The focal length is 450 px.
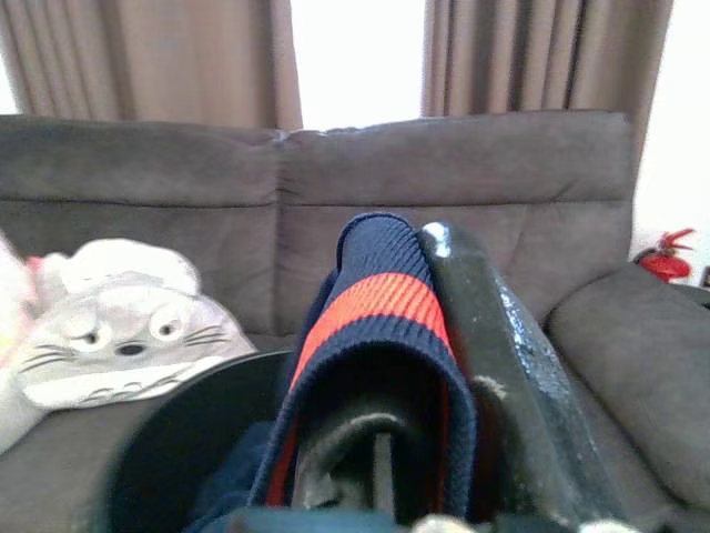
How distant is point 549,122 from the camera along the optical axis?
3.322 ft

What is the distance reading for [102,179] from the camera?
3.418 ft

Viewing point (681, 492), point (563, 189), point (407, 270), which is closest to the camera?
point (407, 270)

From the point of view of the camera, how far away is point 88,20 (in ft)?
4.101

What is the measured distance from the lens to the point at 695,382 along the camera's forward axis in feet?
2.310

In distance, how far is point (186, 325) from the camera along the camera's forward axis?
80.1 cm

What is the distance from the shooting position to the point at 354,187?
1030 mm

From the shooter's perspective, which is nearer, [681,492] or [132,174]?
[681,492]

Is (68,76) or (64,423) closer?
(64,423)

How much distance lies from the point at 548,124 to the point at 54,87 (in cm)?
133.6

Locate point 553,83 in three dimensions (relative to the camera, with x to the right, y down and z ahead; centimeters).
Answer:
(51.2, -45.7, 116.8)

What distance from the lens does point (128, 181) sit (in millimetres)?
1040

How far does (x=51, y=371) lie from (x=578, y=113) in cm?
117.7

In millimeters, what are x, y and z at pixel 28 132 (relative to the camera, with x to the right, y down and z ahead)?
(-773, -299, 1056)

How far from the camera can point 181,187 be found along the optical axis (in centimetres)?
103.4

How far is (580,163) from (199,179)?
86.6cm

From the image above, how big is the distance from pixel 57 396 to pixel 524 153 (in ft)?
3.383

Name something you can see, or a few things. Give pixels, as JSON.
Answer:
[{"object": "navy-red garment", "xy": [378, 300]}]
